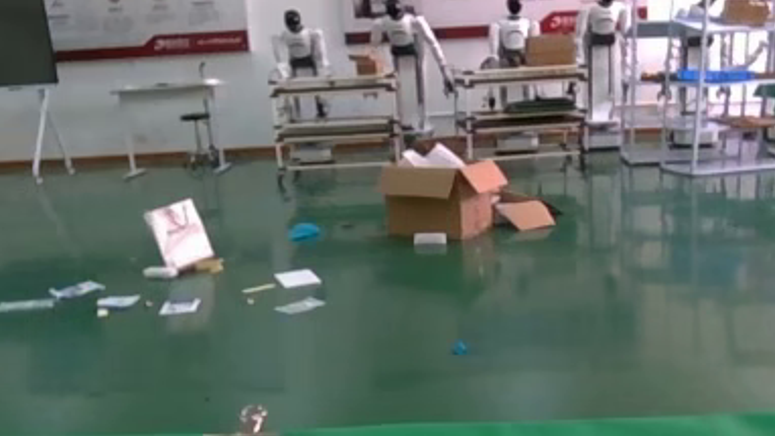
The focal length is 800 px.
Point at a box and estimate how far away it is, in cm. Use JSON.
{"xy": [431, 199], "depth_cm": 427.0}
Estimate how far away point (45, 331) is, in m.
3.432
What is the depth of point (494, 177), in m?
4.330
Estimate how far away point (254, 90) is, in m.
6.597
